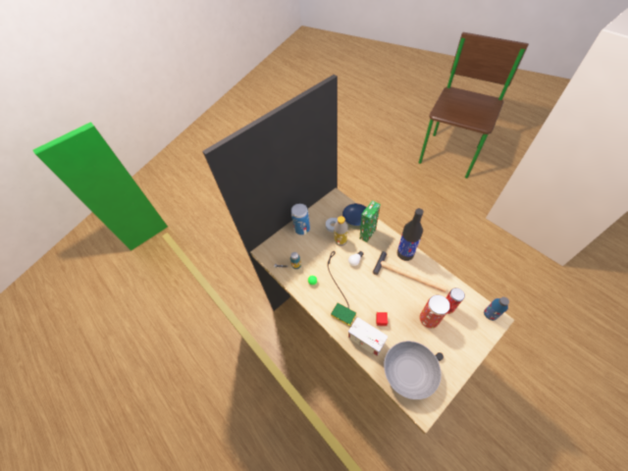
As far as I can tell, the jar at column 434, row 311 is 1.14 m from the camera.
As far as I can tell, the can at column 454, row 298 is 1.18 m from the camera.
As far as I can tell, the bottle at column 497, row 308 is 1.19 m from the camera.
As far as I can tell, pixel column 431, row 304 is 1.16 m from the camera.
As far as I can tell, the box at column 369, row 221 is 1.36 m from the camera.
As far as I can tell, pixel column 536, row 146 is 1.81 m from the camera.
The camera is separated from pixel column 331, row 110 by 1.30 m.
The bottle at column 497, row 308 lies at a distance from the box at column 369, row 221 of about 0.57 m.
